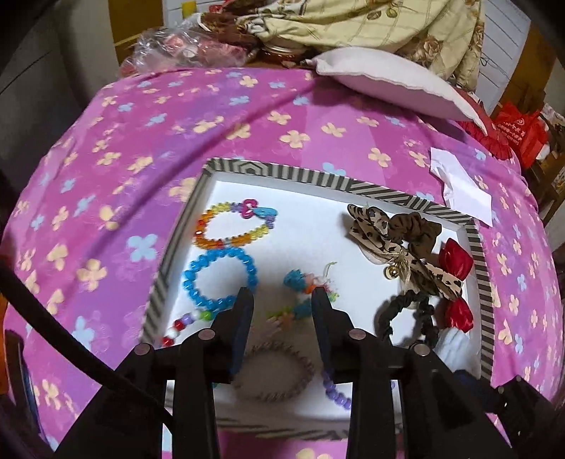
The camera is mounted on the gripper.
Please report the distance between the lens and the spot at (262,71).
17 in.
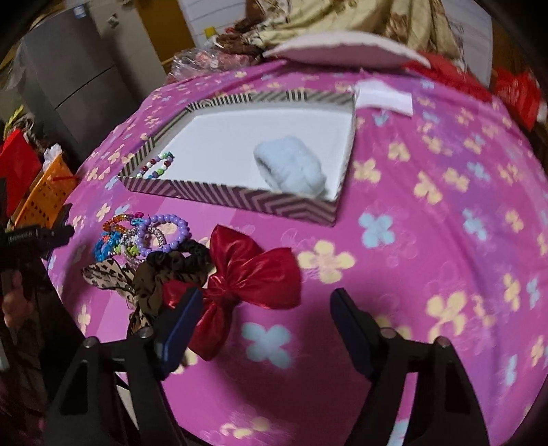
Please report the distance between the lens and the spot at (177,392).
5 in.
